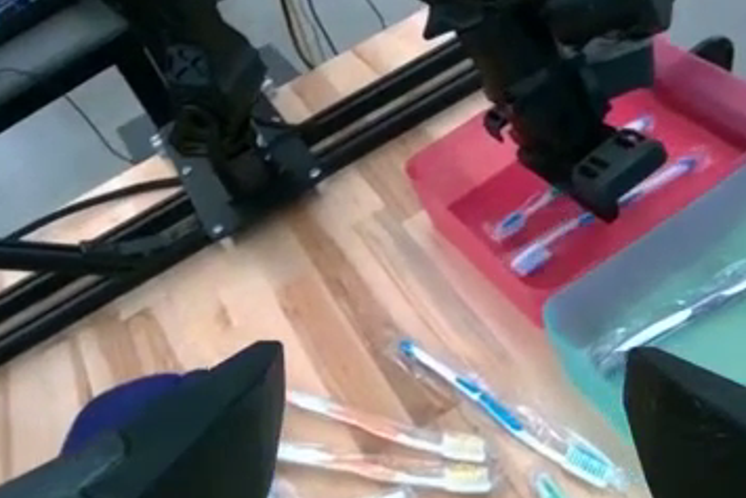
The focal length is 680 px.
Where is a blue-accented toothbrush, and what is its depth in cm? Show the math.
Pixel: (583, 463)
Endpoints: (404, 356), (617, 480)
Size in the image = √((617 − 404)² + (480 − 356)²) = 246 px
True size ≈ 17.6 cm
Distance = focal length × true size / size in the image = 680 × 17.6 / 246 = 48.7 cm
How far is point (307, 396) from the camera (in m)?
0.531
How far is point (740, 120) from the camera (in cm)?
55.1
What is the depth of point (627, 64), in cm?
48.5
